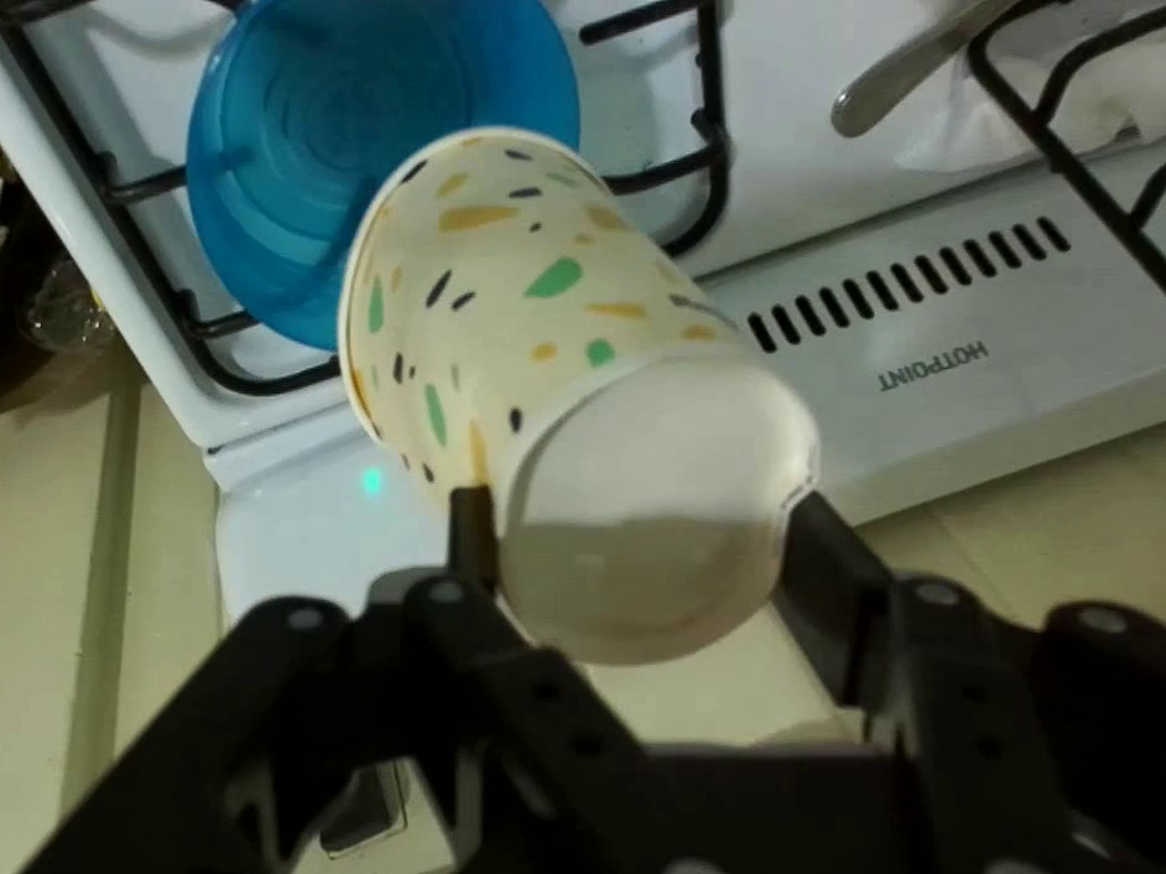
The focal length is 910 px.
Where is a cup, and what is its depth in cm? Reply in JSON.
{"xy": [553, 375], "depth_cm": 14.6}
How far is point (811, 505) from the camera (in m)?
0.154
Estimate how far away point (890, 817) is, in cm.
8.7
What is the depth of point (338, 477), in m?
0.392
